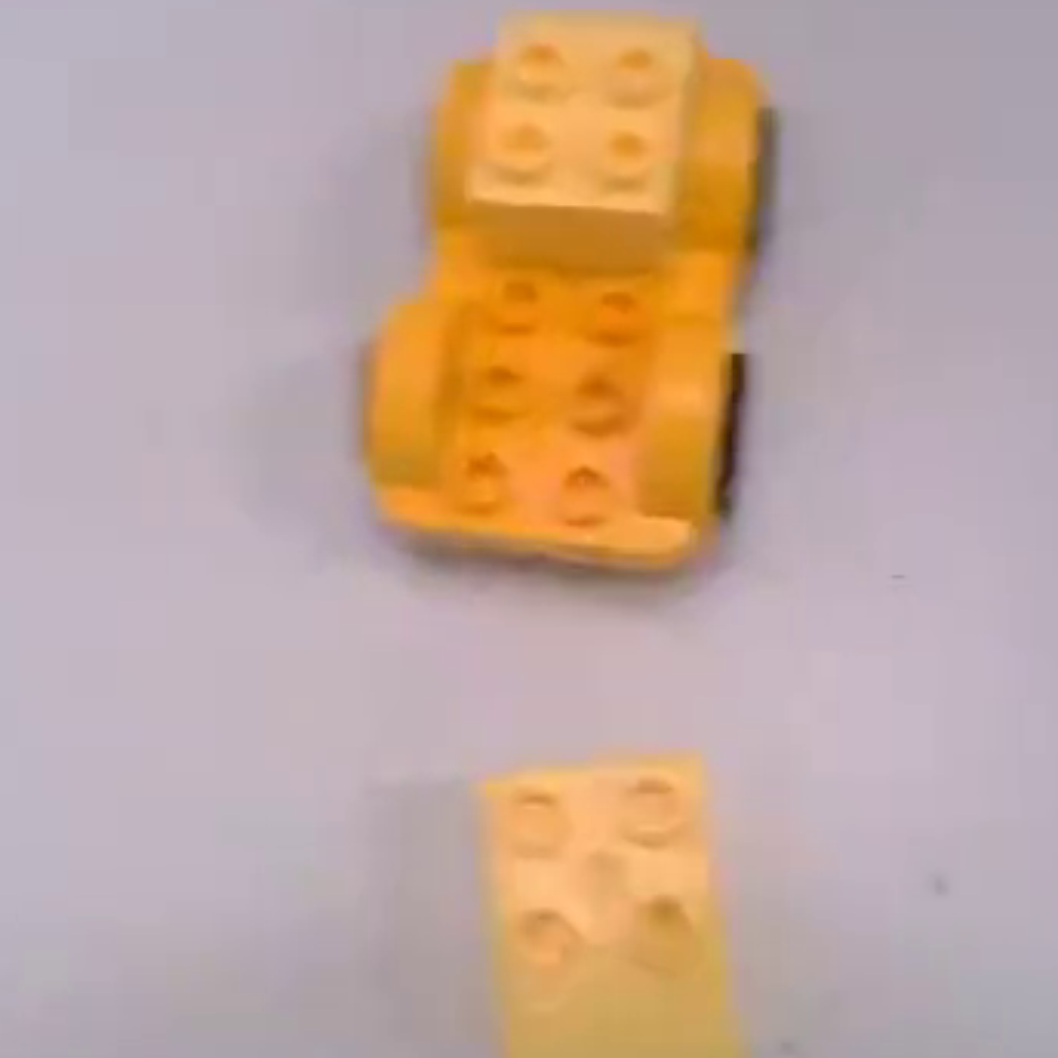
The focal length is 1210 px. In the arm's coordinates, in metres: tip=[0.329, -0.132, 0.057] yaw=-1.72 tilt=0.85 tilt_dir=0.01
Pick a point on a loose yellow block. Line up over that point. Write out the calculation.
Loose yellow block: at (619, 1025)
Where the gripper would land: (641, 965)
Gap right in the picture ≈ -0.003 m
Gap up in the picture ≈ -0.007 m
Picture right, in the arm's axes = (cos(yaw), sin(yaw)) = (cos(-1.72), sin(-1.72)) = (-0.149, -0.989)
Picture up, in the arm's axes = (-sin(yaw), cos(yaw)) = (0.989, -0.149)
Move = gap right · picture right + gap up · picture up = -0.003 · (-0.149, -0.989) + (-0.007) · (0.989, -0.149) = (-0.006, 0.004) m
New position = tip + move = (0.329, -0.132) + (-0.006, 0.004) = (0.323, -0.128) m
Length of the move = √((-0.006)² + 0.004²) = 0.007 m
Lined up to begin with (within 0.02 m)? 0.007 < 0.02, so yes
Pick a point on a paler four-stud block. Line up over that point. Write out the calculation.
Paler four-stud block: at (582, 149)
Where the gripper would land: (641, 965)
Gap right in the picture ≈ -0.002 m
Gap up in the picture ≈ 0.119 m
Picture right, in the arm's axes = (cos(yaw), sin(yaw)) = (cos(-1.72), sin(-1.72)) = (-0.149, -0.989)
Picture up, in the arm's axes = (-sin(yaw), cos(yaw)) = (0.989, -0.149)
Move = gap right · picture right + gap up · picture up = -0.002 · (-0.149, -0.989) + 0.119 · (0.989, -0.149) = (0.118, -0.016) m
New position = tip + move = (0.329, -0.132) + (0.118, -0.016) = (0.447, -0.148) m
Length of the move = √(0.118² + (-0.016)²) = 0.119 m
Lined up to begin with (within 0.02 m)? 0.119 ≥ 0.02, so no
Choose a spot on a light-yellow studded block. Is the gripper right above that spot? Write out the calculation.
Light-yellow studded block: at (579, 213)
Where the gripper would land: (641, 965)
Gap right in the picture ≈ -0.003 m
Gap up in the picture ≈ 0.108 m
Picture right, in the arm's axes = (cos(yaw), sin(yaw)) = (cos(-1.72), sin(-1.72)) = (-0.149, -0.989)
Picture up, in the arm's axes = (-sin(yaw), cos(yaw)) = (0.989, -0.149)
Move = gap right · picture right + gap up · picture up = -0.003 · (-0.149, -0.989) + 0.108 · (0.989, -0.149) = (0.107, -0.013) m
New position = tip + move = (0.329, -0.132) + (0.107, -0.013) = (0.436, -0.145) m
Length of the move = √(0.107² + (-0.013)²) = 0.108 m
Lined up (within 0.02 m)? 0.108 ≥ 0.02, so no
